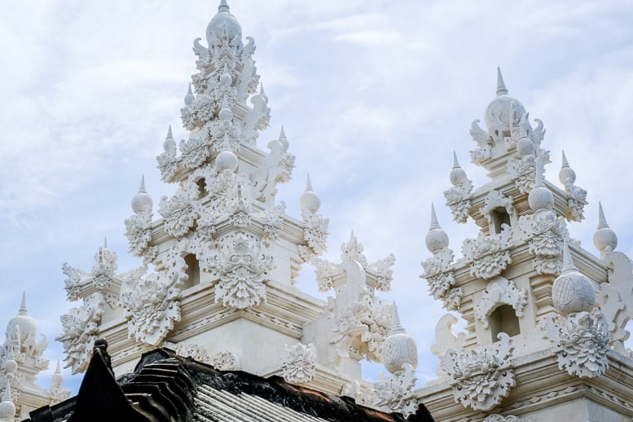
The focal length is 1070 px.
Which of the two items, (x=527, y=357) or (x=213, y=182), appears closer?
(x=527, y=357)

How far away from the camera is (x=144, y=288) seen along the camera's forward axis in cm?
2800

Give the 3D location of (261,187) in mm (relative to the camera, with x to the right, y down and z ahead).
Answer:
(-1592, -677, 31101)

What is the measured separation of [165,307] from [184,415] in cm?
2002

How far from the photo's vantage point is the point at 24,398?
31.4m

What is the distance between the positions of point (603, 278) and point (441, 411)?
613 cm

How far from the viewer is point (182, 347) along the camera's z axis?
26.6 m

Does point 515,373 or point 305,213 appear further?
point 305,213

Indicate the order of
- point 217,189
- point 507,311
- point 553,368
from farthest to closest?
point 217,189
point 507,311
point 553,368

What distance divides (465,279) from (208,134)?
10445mm

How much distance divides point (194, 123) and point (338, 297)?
8.46 m

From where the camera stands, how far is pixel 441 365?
71.7 feet

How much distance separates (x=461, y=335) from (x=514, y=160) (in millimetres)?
4380

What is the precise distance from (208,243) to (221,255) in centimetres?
131

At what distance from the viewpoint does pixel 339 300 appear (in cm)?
2752

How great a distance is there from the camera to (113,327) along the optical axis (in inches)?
1146

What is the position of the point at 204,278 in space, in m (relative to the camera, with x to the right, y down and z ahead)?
(-2.98, 1.80, 28.53)

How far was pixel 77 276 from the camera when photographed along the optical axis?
3129 centimetres

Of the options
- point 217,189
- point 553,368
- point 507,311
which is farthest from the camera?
point 217,189

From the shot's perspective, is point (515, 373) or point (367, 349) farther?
point (367, 349)

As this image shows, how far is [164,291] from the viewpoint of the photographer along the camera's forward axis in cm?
2758

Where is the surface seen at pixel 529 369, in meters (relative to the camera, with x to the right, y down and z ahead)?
(4.06, 3.03, 20.48)

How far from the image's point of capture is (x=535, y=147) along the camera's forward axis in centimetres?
2598
